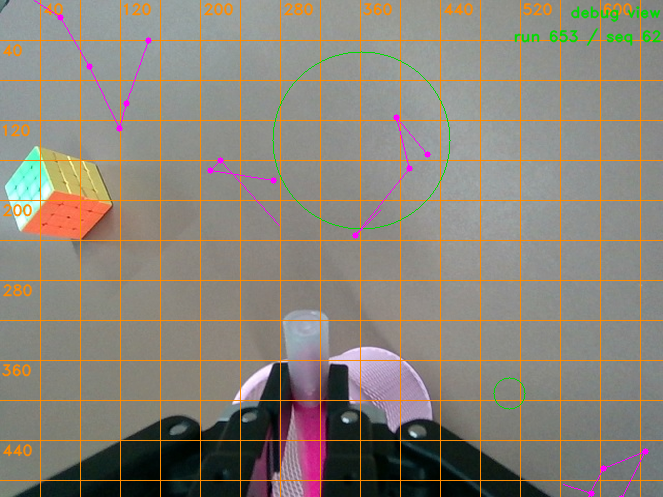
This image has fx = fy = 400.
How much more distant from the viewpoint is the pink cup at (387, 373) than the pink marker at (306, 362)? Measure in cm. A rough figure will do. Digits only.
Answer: 10
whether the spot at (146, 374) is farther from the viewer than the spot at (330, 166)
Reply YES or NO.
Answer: YES.
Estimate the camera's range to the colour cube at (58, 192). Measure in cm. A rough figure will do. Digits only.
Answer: 36
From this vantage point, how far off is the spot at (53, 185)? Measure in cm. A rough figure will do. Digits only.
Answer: 36
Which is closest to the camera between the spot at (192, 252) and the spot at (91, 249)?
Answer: spot at (192, 252)
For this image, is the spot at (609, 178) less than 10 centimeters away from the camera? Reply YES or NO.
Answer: NO.
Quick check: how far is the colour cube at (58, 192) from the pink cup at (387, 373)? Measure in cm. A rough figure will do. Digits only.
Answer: 33
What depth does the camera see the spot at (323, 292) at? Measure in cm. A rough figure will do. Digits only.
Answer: 30
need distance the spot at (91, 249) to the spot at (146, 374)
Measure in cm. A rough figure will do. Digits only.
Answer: 15
